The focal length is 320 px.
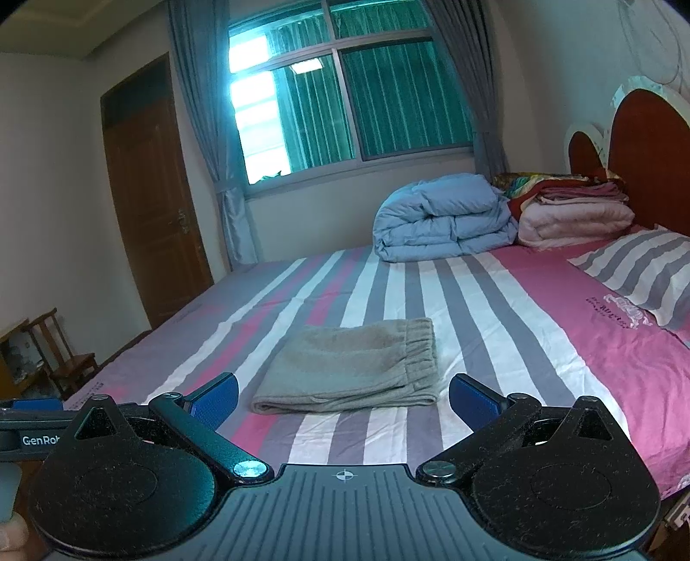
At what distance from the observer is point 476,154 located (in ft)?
5.917

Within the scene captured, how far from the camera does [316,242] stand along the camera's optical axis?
2.142 metres

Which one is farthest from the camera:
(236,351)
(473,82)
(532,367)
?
(473,82)

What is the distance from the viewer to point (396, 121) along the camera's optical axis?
1930mm

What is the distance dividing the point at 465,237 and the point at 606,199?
2.072 ft

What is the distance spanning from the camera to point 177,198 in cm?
219.9

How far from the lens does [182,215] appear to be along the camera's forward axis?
7.332ft

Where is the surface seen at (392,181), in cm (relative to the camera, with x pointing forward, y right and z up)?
(197.5, 34.5, 73.1)

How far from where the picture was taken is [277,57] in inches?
72.97

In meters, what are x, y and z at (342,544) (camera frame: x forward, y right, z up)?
(0.038, 0.000, -0.038)

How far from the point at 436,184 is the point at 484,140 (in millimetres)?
991

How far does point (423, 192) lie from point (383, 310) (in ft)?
1.808

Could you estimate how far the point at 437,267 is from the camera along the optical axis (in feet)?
3.407

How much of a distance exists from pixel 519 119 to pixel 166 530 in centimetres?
244.0

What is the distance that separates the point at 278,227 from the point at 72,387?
1771 mm

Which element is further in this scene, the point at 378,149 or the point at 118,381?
the point at 378,149

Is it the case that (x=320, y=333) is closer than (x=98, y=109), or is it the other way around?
(x=320, y=333)

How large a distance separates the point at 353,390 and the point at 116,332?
271.1 cm

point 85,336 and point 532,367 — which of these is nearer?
point 532,367

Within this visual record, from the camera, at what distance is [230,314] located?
1028 millimetres

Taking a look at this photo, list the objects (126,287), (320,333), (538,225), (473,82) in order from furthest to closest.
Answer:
(126,287) → (473,82) → (538,225) → (320,333)

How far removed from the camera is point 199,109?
1.846 metres

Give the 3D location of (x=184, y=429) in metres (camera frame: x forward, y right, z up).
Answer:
(0.068, -0.038, -0.033)
